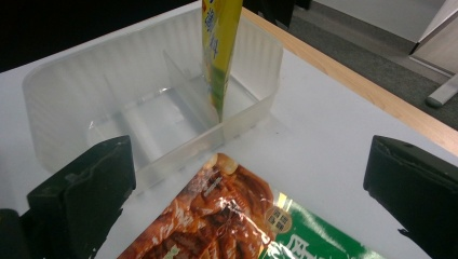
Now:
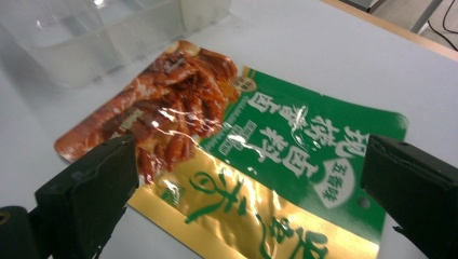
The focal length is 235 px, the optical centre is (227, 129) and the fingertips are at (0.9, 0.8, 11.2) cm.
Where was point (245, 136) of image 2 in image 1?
out of view
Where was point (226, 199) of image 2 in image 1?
out of view
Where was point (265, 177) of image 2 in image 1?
out of view
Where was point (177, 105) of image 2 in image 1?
[213, 245]
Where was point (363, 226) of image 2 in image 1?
out of view
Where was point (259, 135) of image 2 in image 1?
out of view
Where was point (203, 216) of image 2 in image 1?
out of view
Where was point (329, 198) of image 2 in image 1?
out of view
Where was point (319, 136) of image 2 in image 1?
out of view
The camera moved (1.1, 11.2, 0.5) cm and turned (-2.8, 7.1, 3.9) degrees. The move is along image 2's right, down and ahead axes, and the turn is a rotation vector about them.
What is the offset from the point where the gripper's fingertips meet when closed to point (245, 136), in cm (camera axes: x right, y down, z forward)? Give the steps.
Match in image 1: out of view, so can't triangulate
Estimated depth ≈ 18.2 cm
Right of the camera = (x - centre x) · depth / focal length = (245 - 227) · 18.2 / 235 = 1.4 cm
Down from the camera = (y - centre y) · depth / focal length = (136 - 129) · 18.2 / 235 = 0.5 cm
Offset = (right, down, depth) - fingertips = (1.4, 0.5, 18.2) - (0.9, 0.8, 11.2) = (0.5, -0.3, 7.0) cm
Between the fingers? no
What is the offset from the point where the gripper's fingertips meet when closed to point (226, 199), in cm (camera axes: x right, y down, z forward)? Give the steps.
Match in image 1: out of view, so can't triangulate
Estimated depth ≈ 15.8 cm
Right of the camera = (x - centre x) · depth / focal length = (226 - 227) · 15.8 / 235 = -0.1 cm
Down from the camera = (y - centre y) · depth / focal length = (199 - 129) · 15.8 / 235 = 4.7 cm
Offset = (right, down, depth) - fingertips = (-0.1, 4.7, 15.8) - (0.9, 0.8, 11.2) = (-1.0, 3.9, 4.6) cm
Between the fingers? no
